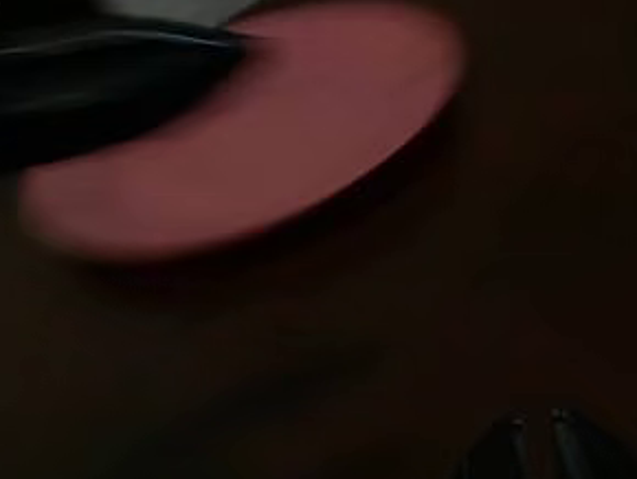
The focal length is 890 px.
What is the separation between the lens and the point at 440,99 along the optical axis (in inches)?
16.17

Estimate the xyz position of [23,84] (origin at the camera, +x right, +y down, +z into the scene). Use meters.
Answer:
(-0.057, -0.029, 0.185)

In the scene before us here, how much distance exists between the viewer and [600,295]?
29.0 cm

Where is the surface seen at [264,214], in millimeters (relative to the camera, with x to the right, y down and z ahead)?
(-22, -10, 380)

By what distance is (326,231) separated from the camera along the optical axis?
0.365 m

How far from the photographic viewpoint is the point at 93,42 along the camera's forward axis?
0.190m

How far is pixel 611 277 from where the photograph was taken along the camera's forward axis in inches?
11.61

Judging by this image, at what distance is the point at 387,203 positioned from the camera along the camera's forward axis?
0.369m

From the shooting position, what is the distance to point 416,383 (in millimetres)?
287

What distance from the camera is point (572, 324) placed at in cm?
28.5

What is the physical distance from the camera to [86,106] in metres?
0.189
